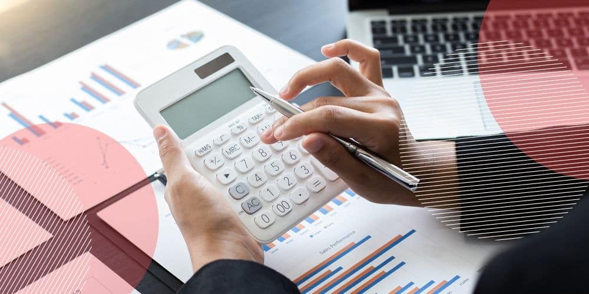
Q1. The surface at (189, 221) — depth (cm)?
A1. 61 cm.

Q2. In this picture, how far from the camera is the calculator display screen (cm)?
A2. 69 cm.

Q3. Based on this photo, what's the distance between the calculator display screen located at (208, 104) and the white calculator located at (237, 143) (cm)?
A3. 4 cm.

Q4. How much distance separates the camera from the white calculator (cm)?
A4. 67 cm.

Q5. How far away from the viewer does the silver pen sit (cm)?
A5. 63 cm.

Q6. Distance from camera to the surface at (222, 235): does it exceed 100 cm? (Y/N)
A6. N.

Q7. Give me the range from the camera to the surface at (551, 186). Answer in cm.
A7. 62 cm.

Q8. how far away is the surface at (310, 251) from the camera in this shot
Answer in cm.
A8. 64 cm.

